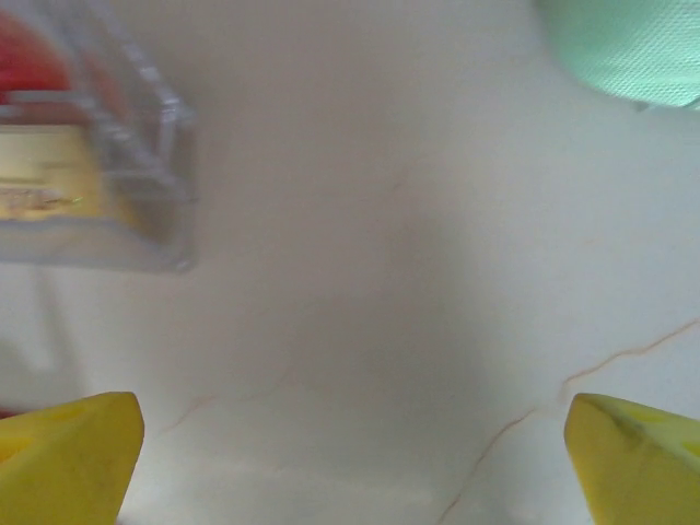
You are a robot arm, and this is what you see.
From the camera, how far is the surface at <103, 489>, in centimetres? Digits only.
8.2
Depth of the surface at <212, 275> from the viewer, in centimetres? Digits only.
16.8
Please report the distance between the lens and the surface at <307, 199>. (in centimetres) Digits only.
16.1
How far does the surface at <671, 191> lie from the point of view of this shot, in centimetres? Digits only.
13.9
distance from camera to the surface at <626, 104>, in centimetres? Digits only.
14.1
i need the depth for the surface at <304, 321>
(in centimetres) Digits only.
16.2
How far is the surface at <671, 191> away from the surface at <304, 321>, in centimetres? Digits only.
13.2
